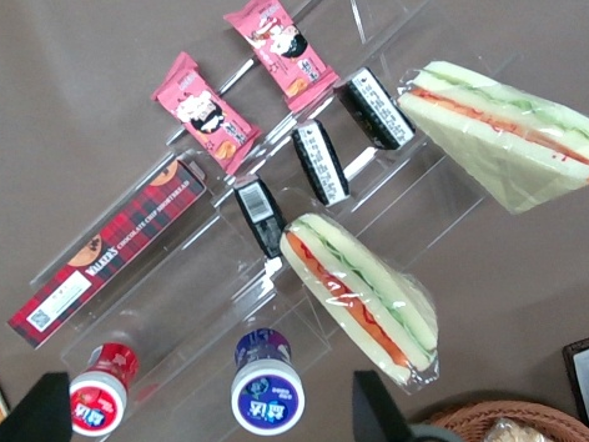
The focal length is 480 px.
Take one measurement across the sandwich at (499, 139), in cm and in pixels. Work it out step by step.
Real size ≈ 7.9 cm
Endpoints: (480, 183), (522, 92)
Size in pixels = √((522 − 480)² + (183 − 92)²) = 100 px
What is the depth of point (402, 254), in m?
0.576
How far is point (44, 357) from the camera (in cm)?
59.2
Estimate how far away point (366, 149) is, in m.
0.547
